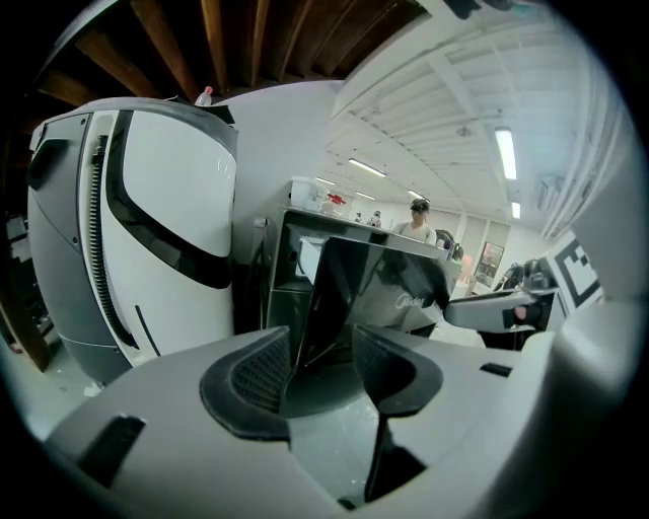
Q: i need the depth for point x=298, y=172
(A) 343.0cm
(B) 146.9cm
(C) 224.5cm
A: (B) 146.9cm
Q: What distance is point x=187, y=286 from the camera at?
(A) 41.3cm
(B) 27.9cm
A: (B) 27.9cm
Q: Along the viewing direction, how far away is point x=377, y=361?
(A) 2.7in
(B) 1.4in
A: (A) 2.7in
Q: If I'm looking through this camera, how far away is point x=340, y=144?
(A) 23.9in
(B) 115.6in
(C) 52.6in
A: (B) 115.6in
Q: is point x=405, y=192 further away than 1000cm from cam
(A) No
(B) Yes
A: (A) No
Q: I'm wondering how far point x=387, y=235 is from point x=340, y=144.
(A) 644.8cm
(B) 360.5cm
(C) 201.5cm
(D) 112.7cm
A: (B) 360.5cm
